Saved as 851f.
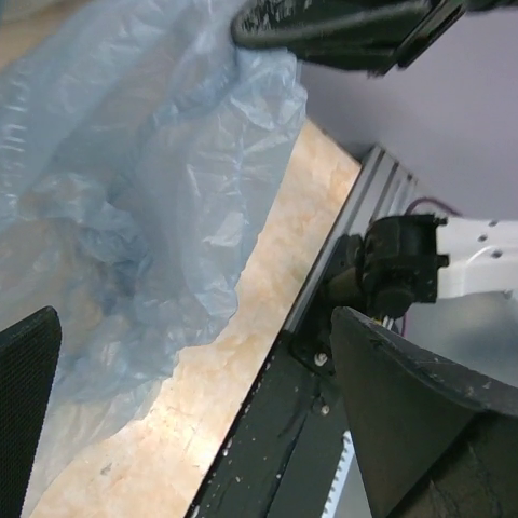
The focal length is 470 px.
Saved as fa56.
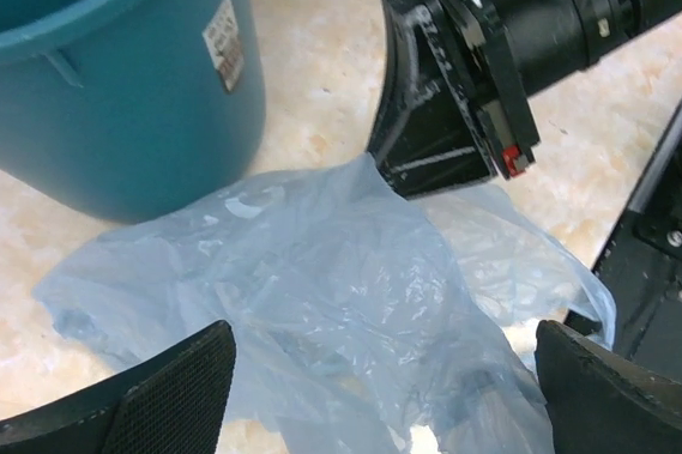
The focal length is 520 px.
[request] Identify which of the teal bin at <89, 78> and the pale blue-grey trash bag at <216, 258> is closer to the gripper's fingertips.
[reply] teal bin
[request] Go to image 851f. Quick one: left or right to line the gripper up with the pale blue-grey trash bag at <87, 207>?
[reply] left
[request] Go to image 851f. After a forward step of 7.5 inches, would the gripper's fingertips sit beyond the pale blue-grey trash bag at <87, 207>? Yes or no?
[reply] Yes.
